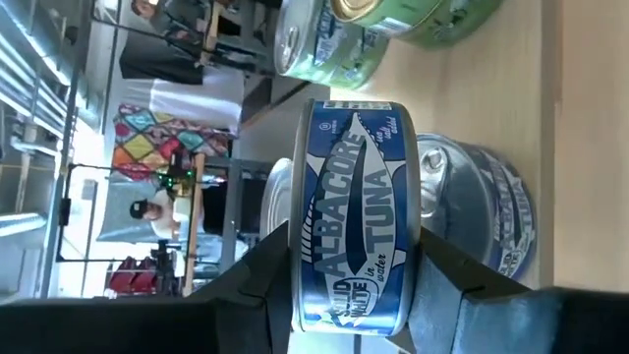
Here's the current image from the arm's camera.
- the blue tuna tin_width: 3 centimeters
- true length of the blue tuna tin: 7 centimeters
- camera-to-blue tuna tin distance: 8 centimeters
